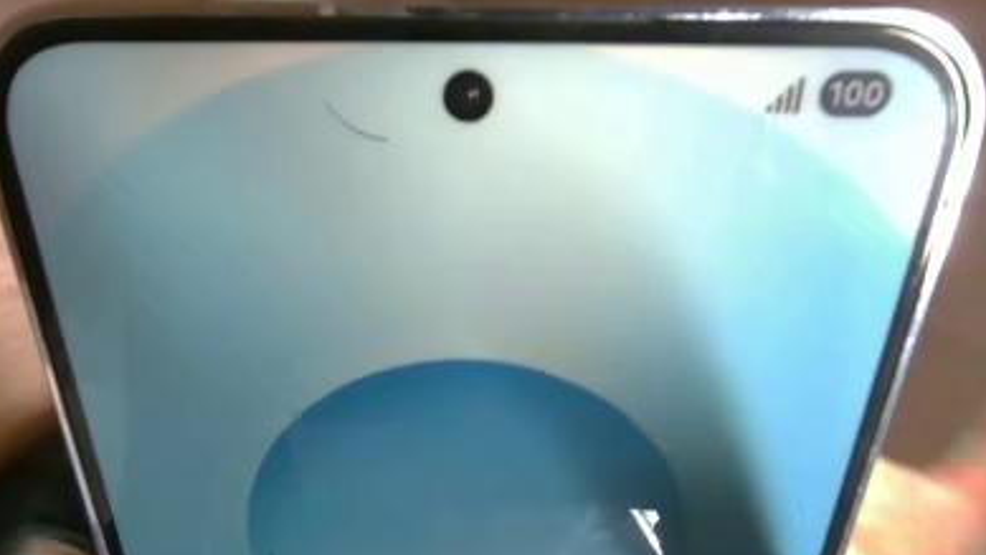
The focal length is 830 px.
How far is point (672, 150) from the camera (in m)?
0.060
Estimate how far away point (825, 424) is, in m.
0.071
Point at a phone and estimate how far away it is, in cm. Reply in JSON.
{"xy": [477, 264], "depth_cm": 6.5}
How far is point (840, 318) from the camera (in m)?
0.066
